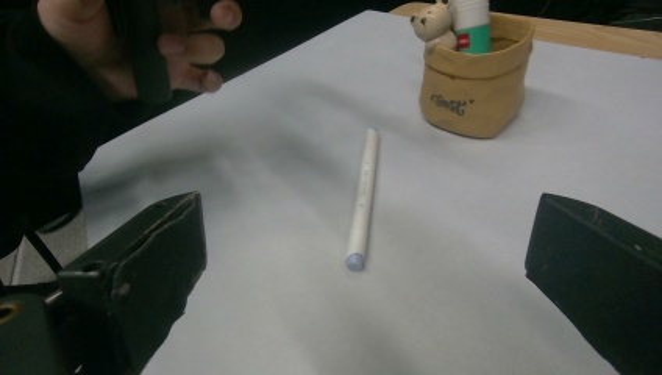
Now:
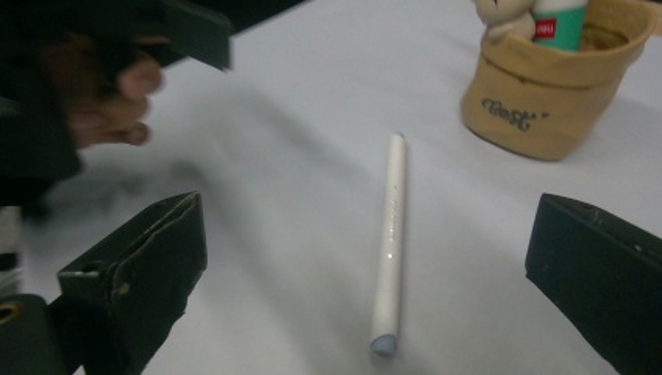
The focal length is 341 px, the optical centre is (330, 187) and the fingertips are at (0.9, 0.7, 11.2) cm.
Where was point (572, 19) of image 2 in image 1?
[480, 32]
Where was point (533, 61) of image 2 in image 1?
[454, 62]
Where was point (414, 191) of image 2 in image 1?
[383, 167]
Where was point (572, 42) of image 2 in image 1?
[482, 48]
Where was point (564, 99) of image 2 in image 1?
[481, 87]
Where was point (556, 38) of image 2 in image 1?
[471, 46]
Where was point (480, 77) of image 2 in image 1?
[426, 79]
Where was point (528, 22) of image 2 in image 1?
[451, 37]
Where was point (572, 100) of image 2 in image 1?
[487, 88]
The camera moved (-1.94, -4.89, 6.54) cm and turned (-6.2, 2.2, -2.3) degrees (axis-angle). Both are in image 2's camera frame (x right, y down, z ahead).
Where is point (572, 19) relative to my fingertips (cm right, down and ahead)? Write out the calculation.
Match in image 1: (480, 32)
Lens distortion: small
Without the rotation = (480, 32) rotated by (6.2, -2.2, 2.3) degrees = (480, -6)
Disparity in x = 480 − 572 = -92 px
Pixels from centre = 480 − 330 = 150 px
Depth = (focal length × move right − pixels from centre × move ahead) / disparity = (341 × (-1.94) − 150 × 6.54) / (-92) = (-661.54 − 981) / (-92) = -1642.54 / (-92) = 17.9 cm
Right of the camera ≈ 12.9 cm
Down from the camera ≈ -8.9 cm
Offset = (right, down, depth) − fingertips = (12.9, -8.9, 17.9) − (0.9, 0.7, 11.2) = (12.0, -9.6, 6.7) cm
Between the fingers? no
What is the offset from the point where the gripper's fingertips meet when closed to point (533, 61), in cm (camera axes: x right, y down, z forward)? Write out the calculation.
Match in image 1: (454, 62)
Lens distortion: small
Without the rotation = (454, 62) rotated by (6.2, -2.2, 2.3) degrees = (451, 25)
Disparity in x = 451 − 533 = -82 px
Pixels from centre = 451 − 330 = 121 px
Depth = (focal length × move right − pixels from centre × move ahead) / disparity = (341 × (-1.94) − 121 × 6.54) / (-82) = (-661.54 − 791.34) / (-82) = -1452.88 / (-82) = 17.7 cm
Right of the camera = (x − centre x) × depth / focal length = (533 − 330) × 17.7 / 341 = 10.5 cm
Down from the camera = (y − centre y) × depth / focal length = (61 − 187) × 17.7 / 341 = -6.5 cm
Offset = (right, down, depth) − fingertips = (10.5, -6.5, 17.7) − (0.9, 0.7, 11.2) = (9.6, -7.2, 6.5) cm
Between the fingers? no
